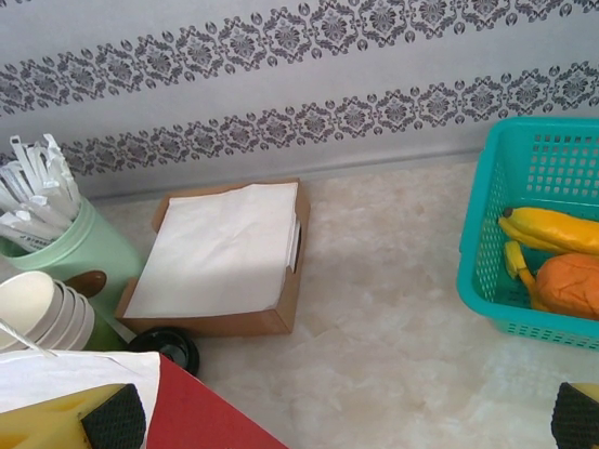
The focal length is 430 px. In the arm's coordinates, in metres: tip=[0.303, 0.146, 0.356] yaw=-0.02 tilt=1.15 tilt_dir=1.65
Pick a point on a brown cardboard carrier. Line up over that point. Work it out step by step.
Brown cardboard carrier: at (275, 320)
Spot straight below the gripper: below the picture
Error right in the picture ≈ -0.151 m
Error up in the picture ≈ 0.205 m
Picture right, in the arm's axes = (cos(yaw), sin(yaw)) = (cos(-0.02), sin(-0.02)) = (1.000, -0.020)
Picture up, in the arm's axes = (-sin(yaw), cos(yaw)) = (0.020, 1.000)
Move = error right · picture right + error up · picture up = -0.151 · (1.000, -0.020) + 0.205 · (0.020, 1.000) = (-0.147, 0.208) m
New position = tip + move = (0.303, 0.146) + (-0.147, 0.208) = (0.156, 0.354) m
Distance to move = √((-0.147)² + 0.208²) = 0.255 m
Lined up before moving (within 0.02 m)? 0.255 ≥ 0.02, so no
